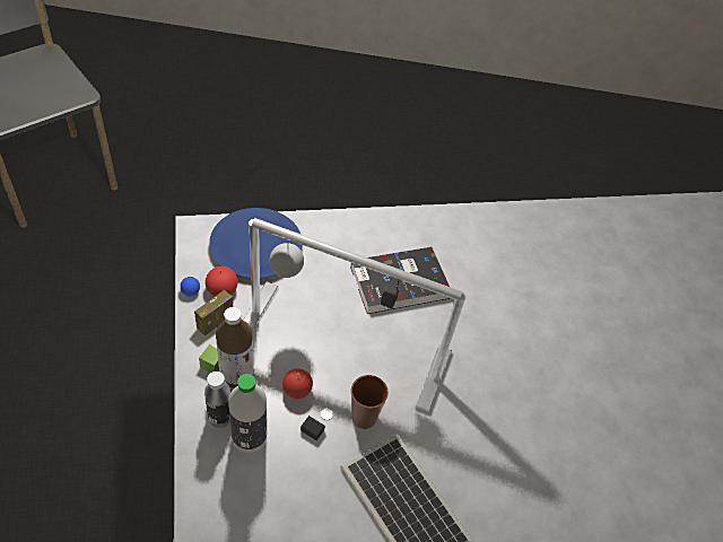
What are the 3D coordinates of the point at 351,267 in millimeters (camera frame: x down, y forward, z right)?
(-9, 1698, -22)

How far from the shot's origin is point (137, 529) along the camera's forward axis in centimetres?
220.1

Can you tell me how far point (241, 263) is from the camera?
1.68 meters

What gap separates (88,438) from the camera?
7.754 feet

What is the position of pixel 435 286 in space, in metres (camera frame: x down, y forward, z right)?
(0.027, 1.313, 0.131)

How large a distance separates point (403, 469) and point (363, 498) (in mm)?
96

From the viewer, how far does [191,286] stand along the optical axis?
1.58m

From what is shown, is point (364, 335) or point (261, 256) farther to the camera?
point (261, 256)

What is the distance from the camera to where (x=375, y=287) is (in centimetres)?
163.8

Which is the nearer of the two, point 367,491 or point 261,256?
point 367,491

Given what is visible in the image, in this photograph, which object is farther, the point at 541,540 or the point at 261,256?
the point at 261,256

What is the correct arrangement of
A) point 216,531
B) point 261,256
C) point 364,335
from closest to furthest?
point 216,531 < point 364,335 < point 261,256

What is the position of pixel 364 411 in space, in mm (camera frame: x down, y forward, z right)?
(262, 1381, 5)

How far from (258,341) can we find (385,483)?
405 mm

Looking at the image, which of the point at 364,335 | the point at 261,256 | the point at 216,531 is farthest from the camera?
the point at 261,256

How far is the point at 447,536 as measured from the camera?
4.319 ft

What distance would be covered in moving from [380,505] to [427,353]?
1.170ft

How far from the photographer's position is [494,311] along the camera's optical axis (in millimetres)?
1665

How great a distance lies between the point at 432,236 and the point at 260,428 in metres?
0.68

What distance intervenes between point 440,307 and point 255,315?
409mm

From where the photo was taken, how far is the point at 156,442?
7.800 ft

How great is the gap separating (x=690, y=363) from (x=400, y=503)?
2.437 feet

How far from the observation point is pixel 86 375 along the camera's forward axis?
2503 millimetres
